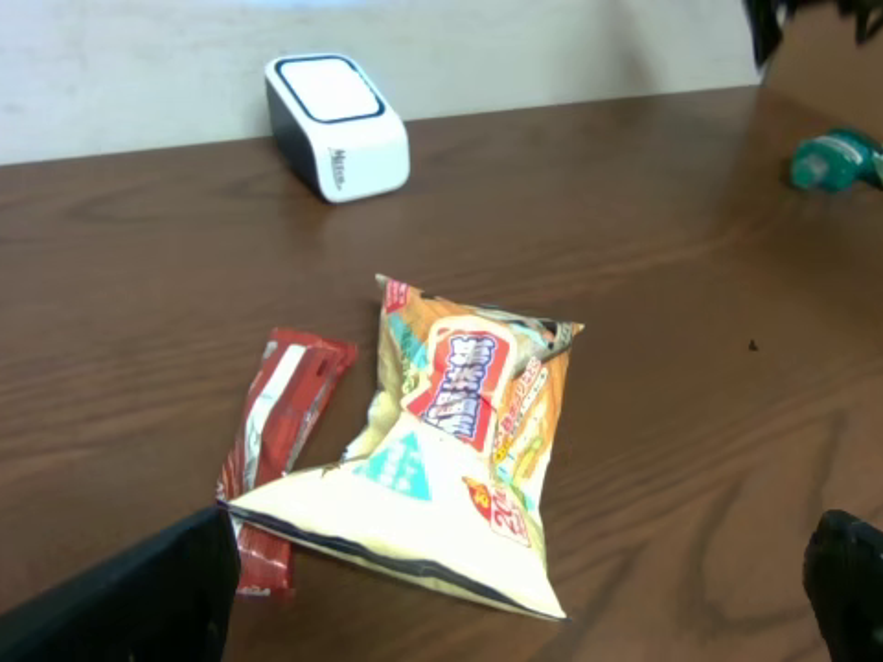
Query: Would the packet near <422, 508> remain out ahead of the end effector after it moves 10 inches forward?
Result: nope
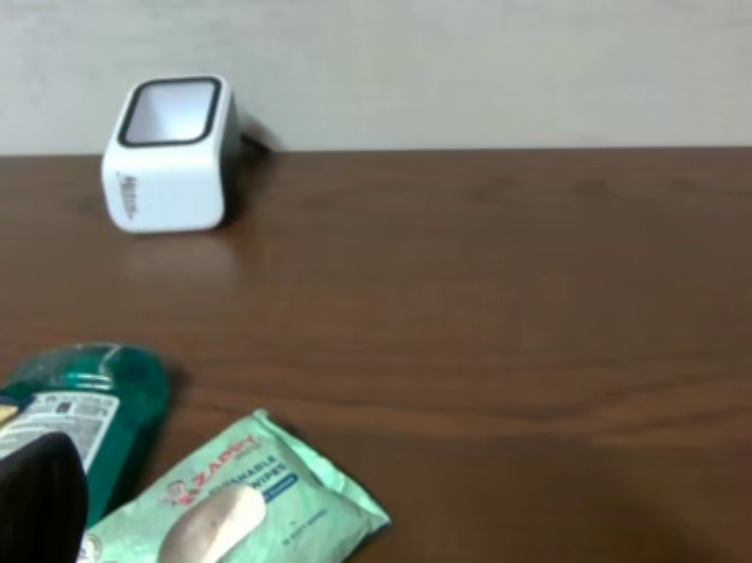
Query: Would the green packet near <322, 514> remain out ahead of the end effector after it moves 2.2 inches forward?
Result: yep
